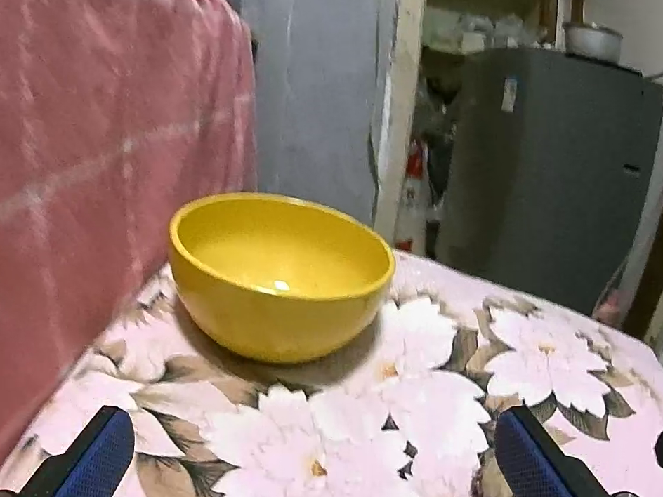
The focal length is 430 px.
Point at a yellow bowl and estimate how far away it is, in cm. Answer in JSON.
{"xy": [300, 309], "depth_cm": 20.8}
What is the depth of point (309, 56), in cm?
58.5
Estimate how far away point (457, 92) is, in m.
1.369
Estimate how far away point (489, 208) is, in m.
1.122
